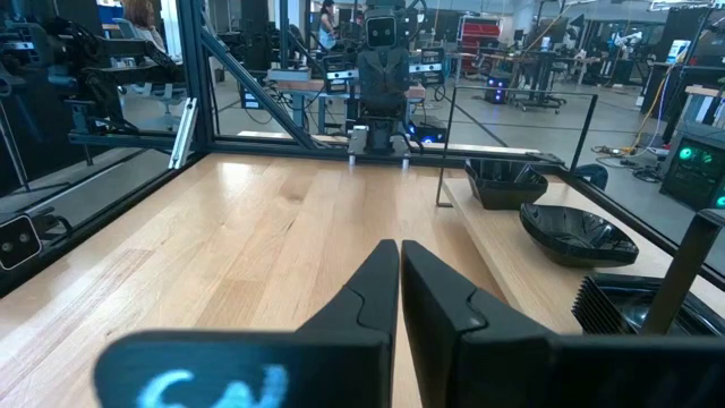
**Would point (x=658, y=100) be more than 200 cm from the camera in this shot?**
yes

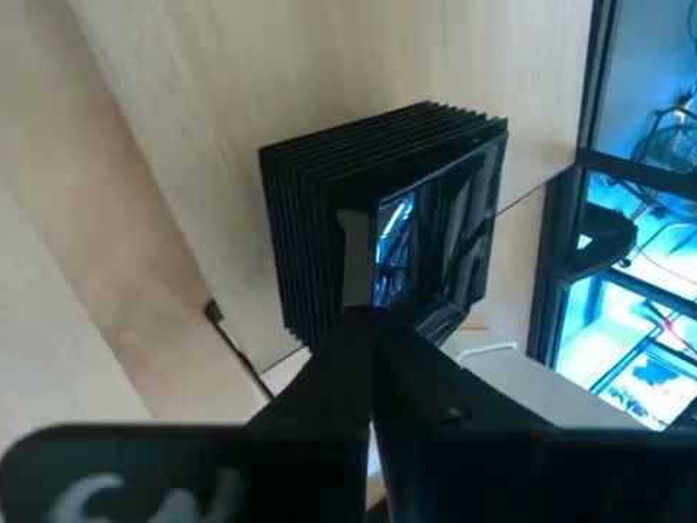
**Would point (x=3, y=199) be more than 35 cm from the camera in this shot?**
no

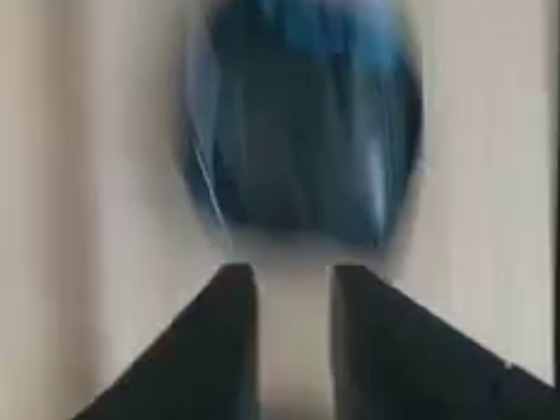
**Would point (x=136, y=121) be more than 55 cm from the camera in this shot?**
no

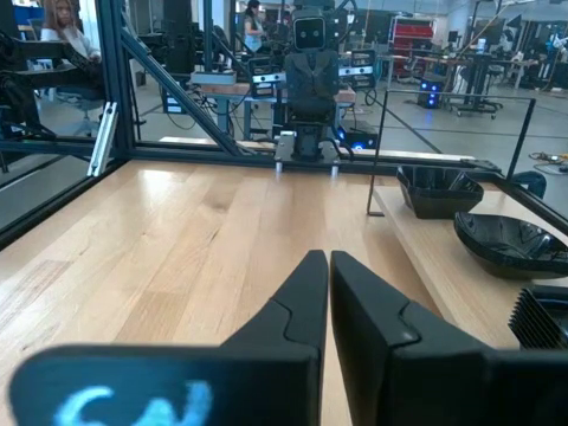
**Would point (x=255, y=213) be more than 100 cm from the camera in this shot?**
no

